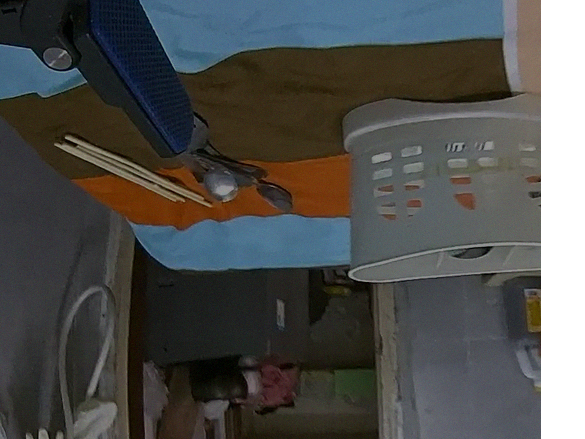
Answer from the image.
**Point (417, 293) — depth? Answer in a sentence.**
The depth is 96.1 cm.

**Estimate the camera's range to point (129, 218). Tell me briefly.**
Approximately 59.6 cm.

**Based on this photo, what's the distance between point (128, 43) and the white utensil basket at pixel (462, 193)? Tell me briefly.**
About 25.3 cm apart.

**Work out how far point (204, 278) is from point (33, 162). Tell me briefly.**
Straight line: 71.7 cm.

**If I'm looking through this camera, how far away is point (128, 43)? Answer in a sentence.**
It's about 8.5 cm away.

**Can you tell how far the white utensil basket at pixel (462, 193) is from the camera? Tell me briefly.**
Estimated at 28.0 cm.

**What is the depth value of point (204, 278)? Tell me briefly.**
149.5 cm from the camera.

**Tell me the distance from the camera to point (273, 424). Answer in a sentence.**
Its depth is about 218.8 cm.

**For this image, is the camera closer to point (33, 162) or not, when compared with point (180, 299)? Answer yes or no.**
Yes.

